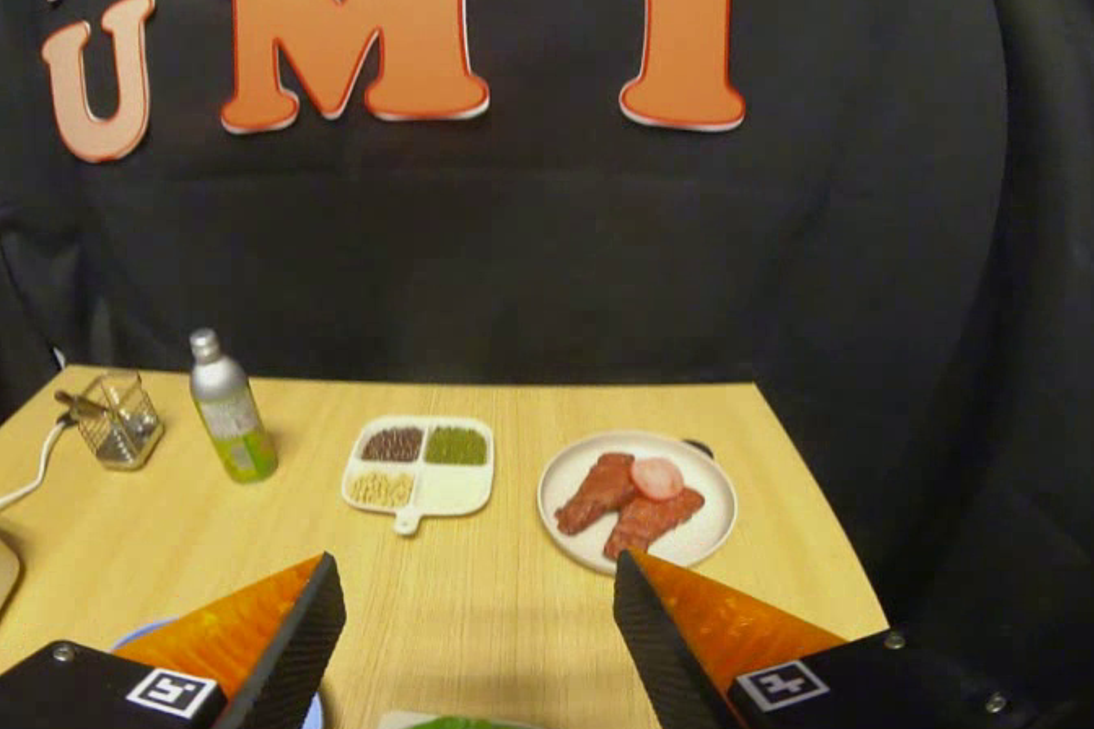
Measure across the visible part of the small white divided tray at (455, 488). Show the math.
Physical size ≈ 16.1 cm
Edge pixels: (344, 475), (492, 475)
Apparent size = 492 − 344 = 148 px
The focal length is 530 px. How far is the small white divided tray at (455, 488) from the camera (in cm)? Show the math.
Depth = focal length × physical size / apparent size = 530 × 16.1 / 148 = 57.7 cm
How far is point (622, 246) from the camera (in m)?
0.55
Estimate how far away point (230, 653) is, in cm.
8.3
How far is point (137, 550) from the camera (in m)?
0.44
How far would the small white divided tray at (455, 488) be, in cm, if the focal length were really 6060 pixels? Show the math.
Depth = focal length × physical size / apparent size = 6060 × 16.1 / 148 = 659.2 cm
